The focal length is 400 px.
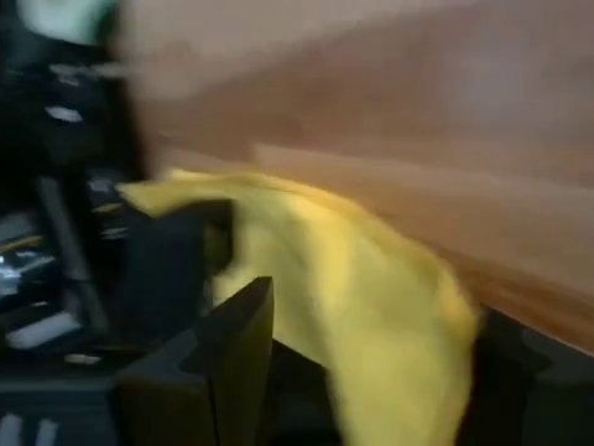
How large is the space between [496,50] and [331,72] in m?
0.06

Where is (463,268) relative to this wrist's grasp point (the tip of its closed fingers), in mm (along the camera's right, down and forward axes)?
(38, -5, 15)

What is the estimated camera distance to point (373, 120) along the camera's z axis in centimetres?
13.4

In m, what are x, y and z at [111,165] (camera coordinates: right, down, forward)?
(-0.169, -0.053, 0.372)

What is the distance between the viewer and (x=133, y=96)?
13.94 inches

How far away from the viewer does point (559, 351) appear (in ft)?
0.21

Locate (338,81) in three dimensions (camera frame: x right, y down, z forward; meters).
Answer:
(0.015, -0.050, 0.142)

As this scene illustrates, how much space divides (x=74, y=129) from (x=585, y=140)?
14.99 inches

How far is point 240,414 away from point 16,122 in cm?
36.3

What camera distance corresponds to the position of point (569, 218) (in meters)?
0.09

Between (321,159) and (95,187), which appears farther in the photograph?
(95,187)

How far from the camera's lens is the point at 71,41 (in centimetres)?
33.6

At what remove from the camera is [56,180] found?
0.37 metres

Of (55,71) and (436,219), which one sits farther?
(55,71)

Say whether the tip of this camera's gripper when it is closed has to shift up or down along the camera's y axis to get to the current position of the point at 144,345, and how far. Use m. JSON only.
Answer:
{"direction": "down", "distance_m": 0.025}

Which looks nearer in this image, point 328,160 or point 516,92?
point 516,92

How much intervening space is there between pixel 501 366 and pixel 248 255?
0.11m

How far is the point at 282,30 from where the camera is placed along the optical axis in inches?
6.24

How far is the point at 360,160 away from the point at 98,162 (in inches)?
11.91

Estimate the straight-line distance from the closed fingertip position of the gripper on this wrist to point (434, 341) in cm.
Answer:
2.7

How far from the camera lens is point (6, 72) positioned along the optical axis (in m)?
0.35

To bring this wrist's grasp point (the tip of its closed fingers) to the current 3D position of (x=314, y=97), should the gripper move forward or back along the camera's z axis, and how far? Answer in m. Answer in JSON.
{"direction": "forward", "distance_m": 0.047}

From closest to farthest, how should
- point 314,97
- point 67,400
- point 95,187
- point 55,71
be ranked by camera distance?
point 67,400 < point 314,97 < point 55,71 < point 95,187

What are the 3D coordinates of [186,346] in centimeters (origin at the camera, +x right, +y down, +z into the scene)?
(-1.9, 2.1, 6.8)

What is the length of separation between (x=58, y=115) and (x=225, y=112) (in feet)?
0.71

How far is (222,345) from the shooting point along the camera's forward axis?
0.223 feet

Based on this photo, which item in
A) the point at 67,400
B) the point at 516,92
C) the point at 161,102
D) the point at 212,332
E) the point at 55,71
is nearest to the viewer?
the point at 67,400
